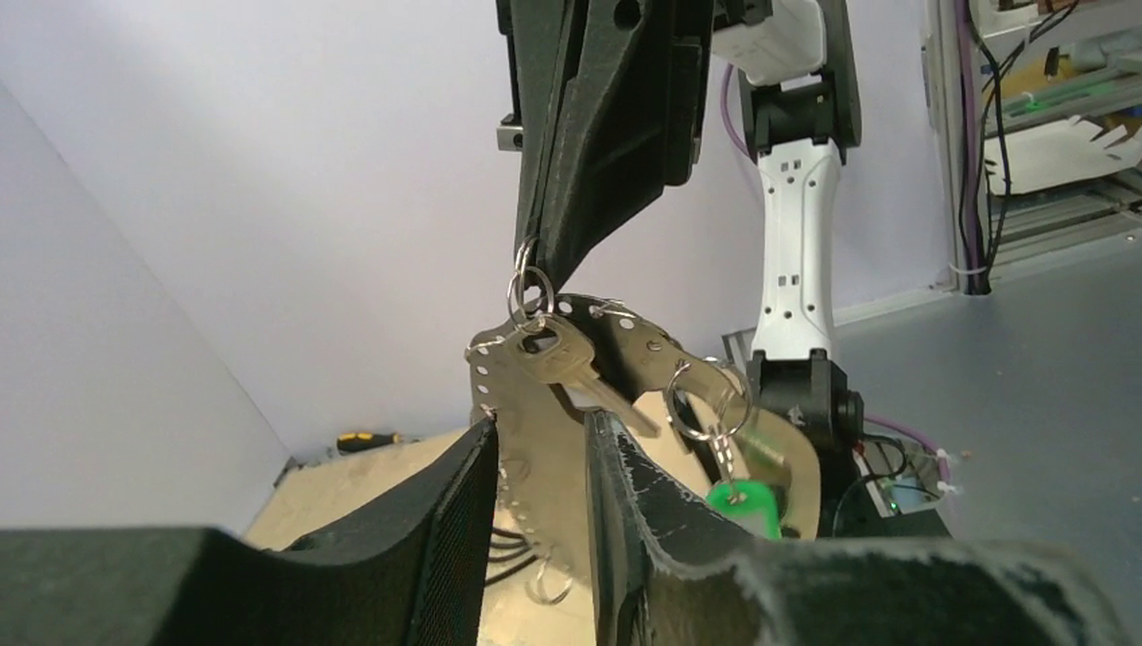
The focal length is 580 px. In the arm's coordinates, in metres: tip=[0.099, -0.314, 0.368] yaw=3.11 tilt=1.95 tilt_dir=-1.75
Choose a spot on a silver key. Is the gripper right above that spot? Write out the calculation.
Silver key: pixel (556, 364)
Where the gripper would land: below the picture
Error right in the picture ≈ 0.004 m
Error up in the picture ≈ 0.018 m
Picture right, in the arm's axes = (cos(yaw), sin(yaw)) = (cos(3.11), sin(3.11)) = (-1.000, 0.032)
Picture up, in the arm's axes = (-sin(yaw), cos(yaw)) = (-0.032, -1.000)
Move = error right × picture right + error up × picture up = 0.004 × (-1.000, 0.032) + 0.018 × (-0.032, -1.000) = (-0.005, -0.018) m
New position = tip + move = (0.099, -0.314) + (-0.005, -0.018) = (0.094, -0.332) m
Distance to move = √((-0.005)² + (-0.018)²) = 0.019 m
Lined up (within 0.02 m)? 0.019 < 0.02, so yes
